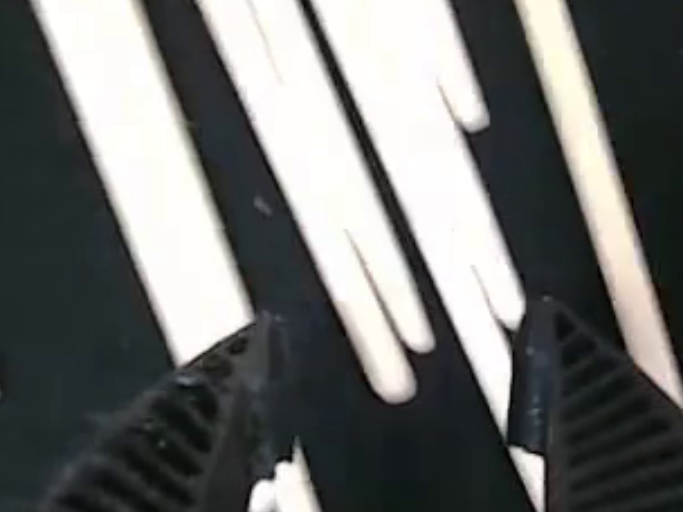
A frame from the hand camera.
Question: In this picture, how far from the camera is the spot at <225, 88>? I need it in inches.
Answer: 5.5 in

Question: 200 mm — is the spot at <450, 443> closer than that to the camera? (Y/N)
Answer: Y

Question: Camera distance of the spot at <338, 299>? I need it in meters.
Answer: 0.150 m

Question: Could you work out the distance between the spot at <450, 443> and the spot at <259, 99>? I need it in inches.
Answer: 2.5 in

